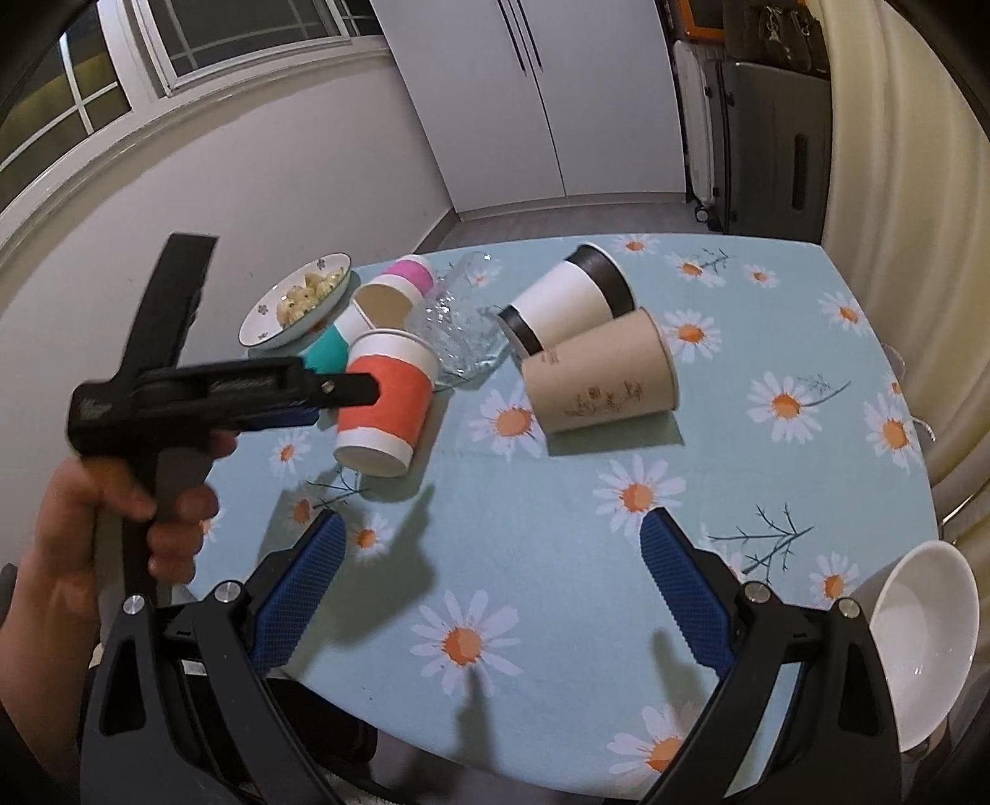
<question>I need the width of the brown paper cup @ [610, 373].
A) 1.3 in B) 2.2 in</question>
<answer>B</answer>
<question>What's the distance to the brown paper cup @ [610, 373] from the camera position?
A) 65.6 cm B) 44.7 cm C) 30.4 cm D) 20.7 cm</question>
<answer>D</answer>
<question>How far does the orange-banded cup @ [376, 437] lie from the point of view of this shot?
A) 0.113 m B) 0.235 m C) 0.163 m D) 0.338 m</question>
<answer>B</answer>
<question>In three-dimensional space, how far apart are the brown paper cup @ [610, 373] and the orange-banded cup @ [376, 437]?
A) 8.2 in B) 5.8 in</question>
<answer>B</answer>
